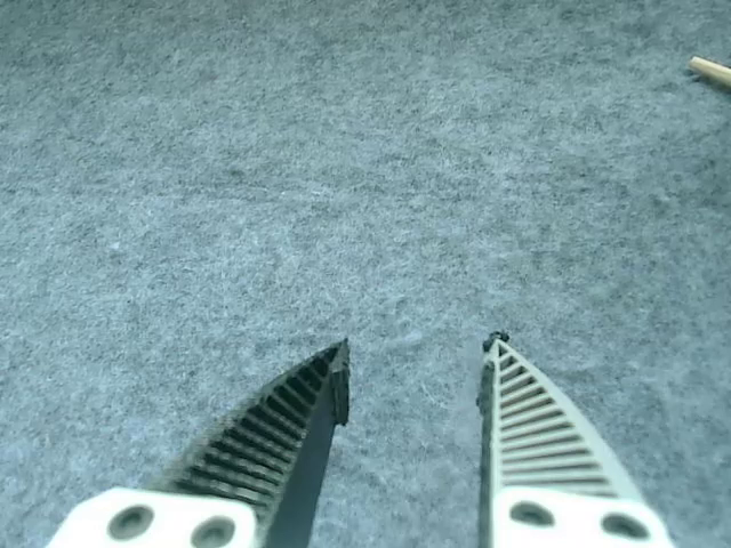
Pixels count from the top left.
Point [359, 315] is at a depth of 18 cm.
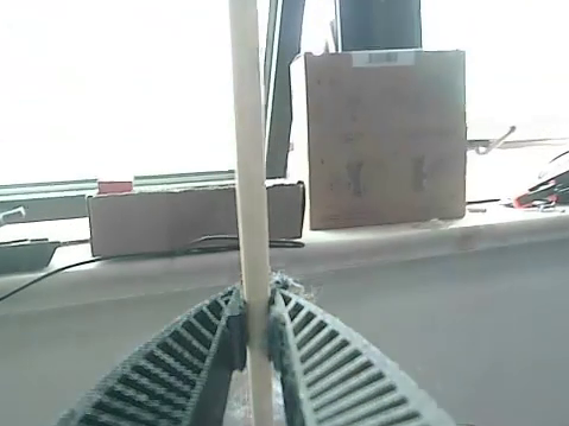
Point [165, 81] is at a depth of 76 cm.
